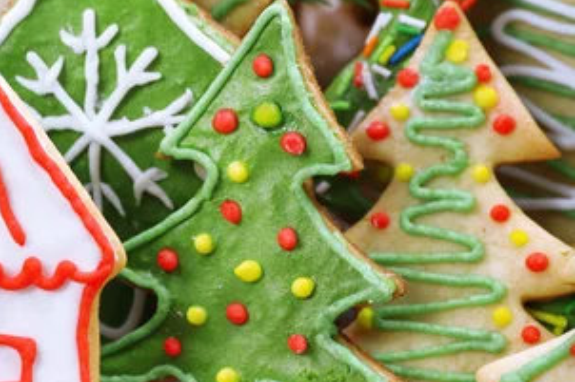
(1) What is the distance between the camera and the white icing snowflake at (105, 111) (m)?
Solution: 0.428
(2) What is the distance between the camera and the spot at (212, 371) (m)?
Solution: 0.416
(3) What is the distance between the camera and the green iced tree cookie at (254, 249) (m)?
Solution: 0.412
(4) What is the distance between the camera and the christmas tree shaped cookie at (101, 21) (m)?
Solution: 0.426
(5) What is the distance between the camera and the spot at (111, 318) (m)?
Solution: 0.442
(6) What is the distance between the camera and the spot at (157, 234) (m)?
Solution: 0.420
